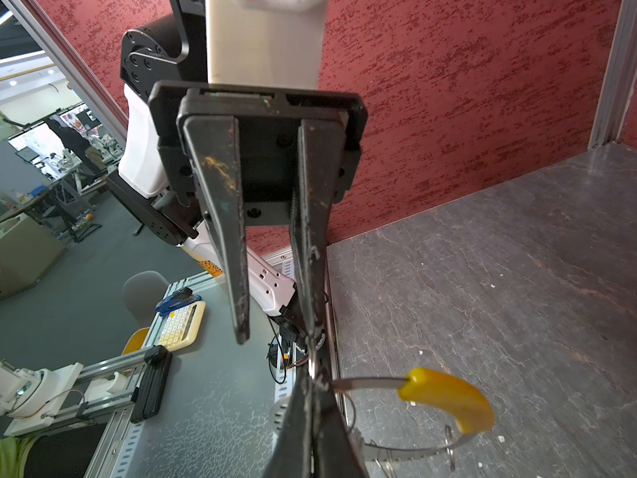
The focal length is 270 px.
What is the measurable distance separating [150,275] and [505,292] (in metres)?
1.134

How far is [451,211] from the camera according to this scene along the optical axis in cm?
68.2

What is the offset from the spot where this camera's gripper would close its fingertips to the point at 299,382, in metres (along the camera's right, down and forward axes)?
(-0.001, -0.006, -0.009)

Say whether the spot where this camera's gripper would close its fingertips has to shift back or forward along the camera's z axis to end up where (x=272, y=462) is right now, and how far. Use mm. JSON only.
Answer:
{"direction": "back", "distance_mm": 36}

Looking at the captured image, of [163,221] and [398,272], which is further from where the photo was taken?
[398,272]

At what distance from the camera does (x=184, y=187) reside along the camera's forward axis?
0.149 m

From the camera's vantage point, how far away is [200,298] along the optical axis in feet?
2.678

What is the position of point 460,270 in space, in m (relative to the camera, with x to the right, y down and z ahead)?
(0.290, 0.060, 0.566)

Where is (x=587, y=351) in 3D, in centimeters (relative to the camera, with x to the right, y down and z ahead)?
(38.6, 15.1, 40.7)

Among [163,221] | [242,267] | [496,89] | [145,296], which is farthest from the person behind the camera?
[145,296]

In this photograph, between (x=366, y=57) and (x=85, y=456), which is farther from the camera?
(x=85, y=456)

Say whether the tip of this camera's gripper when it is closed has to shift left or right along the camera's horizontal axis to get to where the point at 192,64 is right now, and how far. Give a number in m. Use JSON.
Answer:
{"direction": "left", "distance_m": 0.087}

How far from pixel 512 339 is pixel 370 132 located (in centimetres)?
47.0

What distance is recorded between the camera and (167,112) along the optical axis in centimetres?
11.9

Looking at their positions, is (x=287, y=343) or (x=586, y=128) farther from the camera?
(x=586, y=128)

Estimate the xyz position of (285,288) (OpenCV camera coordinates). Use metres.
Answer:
(-0.060, 0.081, 0.472)

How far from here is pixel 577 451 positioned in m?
0.347

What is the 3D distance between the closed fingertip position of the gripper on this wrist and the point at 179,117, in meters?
0.109

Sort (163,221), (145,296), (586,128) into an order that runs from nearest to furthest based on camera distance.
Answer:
1. (163,221)
2. (586,128)
3. (145,296)

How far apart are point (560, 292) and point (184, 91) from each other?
60.4 centimetres

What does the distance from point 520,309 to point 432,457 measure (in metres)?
0.268

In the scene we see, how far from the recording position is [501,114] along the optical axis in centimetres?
63.3

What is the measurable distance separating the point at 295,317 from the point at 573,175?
2.229 feet

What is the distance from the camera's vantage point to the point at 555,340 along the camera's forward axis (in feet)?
1.408

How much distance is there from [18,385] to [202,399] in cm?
54.0

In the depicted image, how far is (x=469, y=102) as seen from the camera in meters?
0.610

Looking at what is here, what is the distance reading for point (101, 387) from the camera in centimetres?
71.8
